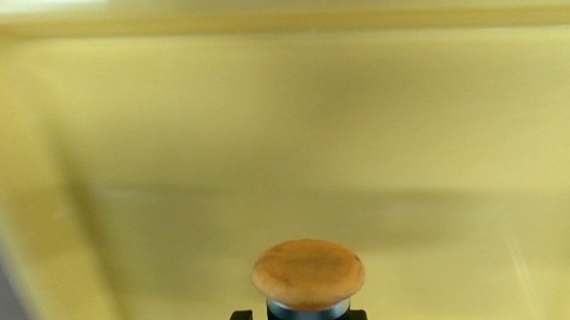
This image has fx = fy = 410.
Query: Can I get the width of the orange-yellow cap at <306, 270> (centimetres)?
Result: 3.8cm
